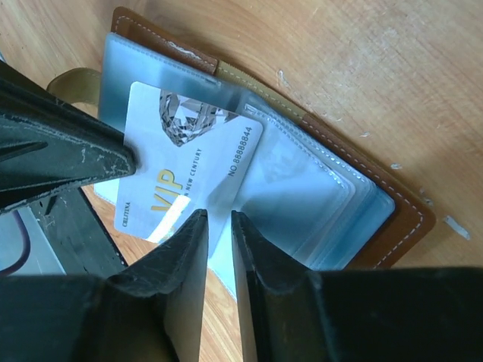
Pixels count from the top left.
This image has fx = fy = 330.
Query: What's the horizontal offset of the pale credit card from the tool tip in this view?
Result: 0.7 cm left
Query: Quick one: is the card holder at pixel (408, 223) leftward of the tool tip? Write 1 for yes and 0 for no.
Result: 0
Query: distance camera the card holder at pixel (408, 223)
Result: approx. 10.7 cm
